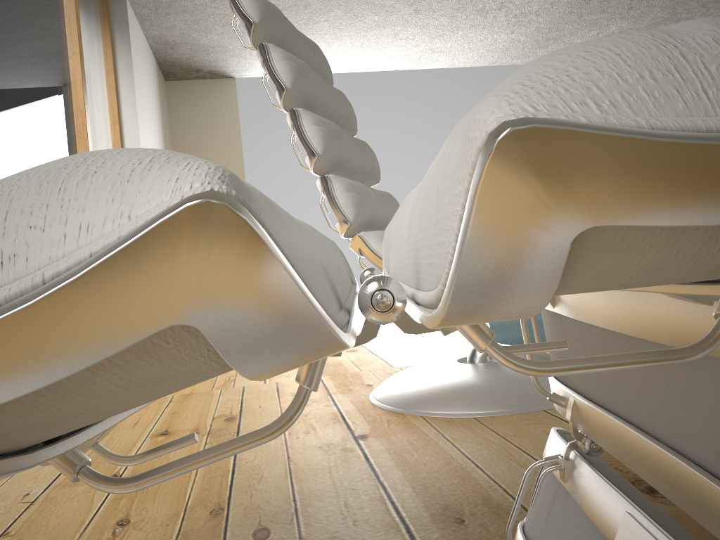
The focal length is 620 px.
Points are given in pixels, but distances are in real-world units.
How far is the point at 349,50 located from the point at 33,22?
385 centimetres

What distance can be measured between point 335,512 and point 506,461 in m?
0.29

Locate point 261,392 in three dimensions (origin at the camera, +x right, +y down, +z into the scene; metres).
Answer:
(-0.27, 0.39, 1.70)

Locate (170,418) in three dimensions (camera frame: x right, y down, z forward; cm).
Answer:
(-45, 40, 149)

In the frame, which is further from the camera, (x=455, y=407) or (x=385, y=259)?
(x=455, y=407)

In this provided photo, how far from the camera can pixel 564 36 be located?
6.51 m

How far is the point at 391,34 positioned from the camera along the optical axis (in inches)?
235

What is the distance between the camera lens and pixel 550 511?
0.56m

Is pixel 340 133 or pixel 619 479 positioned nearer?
pixel 619 479

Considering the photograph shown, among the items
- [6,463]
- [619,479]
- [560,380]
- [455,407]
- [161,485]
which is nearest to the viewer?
[6,463]

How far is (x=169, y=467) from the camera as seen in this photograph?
0.22 m

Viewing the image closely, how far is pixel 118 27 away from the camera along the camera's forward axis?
15.0ft

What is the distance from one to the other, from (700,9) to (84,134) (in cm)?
580

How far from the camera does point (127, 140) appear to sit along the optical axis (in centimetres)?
457

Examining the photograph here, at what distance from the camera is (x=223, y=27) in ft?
17.6

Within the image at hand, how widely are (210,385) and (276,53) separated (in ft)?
3.38

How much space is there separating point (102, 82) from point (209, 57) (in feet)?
6.70

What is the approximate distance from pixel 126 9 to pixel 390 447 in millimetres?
4468

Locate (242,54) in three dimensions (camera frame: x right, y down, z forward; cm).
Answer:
(-115, -192, 609)

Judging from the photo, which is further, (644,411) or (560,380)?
(560,380)

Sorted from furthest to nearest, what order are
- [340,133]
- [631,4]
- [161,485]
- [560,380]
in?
[631,4], [340,133], [161,485], [560,380]

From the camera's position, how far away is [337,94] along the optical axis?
1.64m

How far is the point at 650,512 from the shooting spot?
431mm
